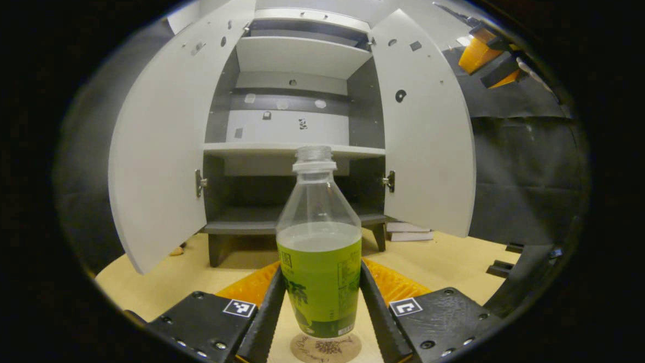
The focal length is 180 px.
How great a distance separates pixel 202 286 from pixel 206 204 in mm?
213

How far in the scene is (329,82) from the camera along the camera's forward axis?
26.10 inches

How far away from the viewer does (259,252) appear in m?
0.445

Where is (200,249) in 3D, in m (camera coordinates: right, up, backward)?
(-0.377, -0.234, -0.403)

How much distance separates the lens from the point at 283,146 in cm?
34.9

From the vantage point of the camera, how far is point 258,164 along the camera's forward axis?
54.6 centimetres

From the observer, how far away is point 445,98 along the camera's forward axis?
0.763ft

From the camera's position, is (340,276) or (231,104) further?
(231,104)

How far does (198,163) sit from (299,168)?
0.279 m

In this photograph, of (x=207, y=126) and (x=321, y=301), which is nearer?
(x=321, y=301)

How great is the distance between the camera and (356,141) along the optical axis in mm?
629

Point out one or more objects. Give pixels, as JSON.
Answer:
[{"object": "round brown coaster", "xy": [326, 349]}, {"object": "clear plastic bottle", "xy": [319, 257]}, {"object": "white cabinet", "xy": [295, 150]}]

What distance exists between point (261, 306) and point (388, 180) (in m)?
0.416

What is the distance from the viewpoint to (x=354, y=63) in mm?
530

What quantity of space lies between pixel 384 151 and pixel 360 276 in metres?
0.389

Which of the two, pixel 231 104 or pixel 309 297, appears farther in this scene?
pixel 231 104

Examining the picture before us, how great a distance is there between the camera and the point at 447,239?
472 mm

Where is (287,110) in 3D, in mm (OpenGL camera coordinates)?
(-136, 312, -614)
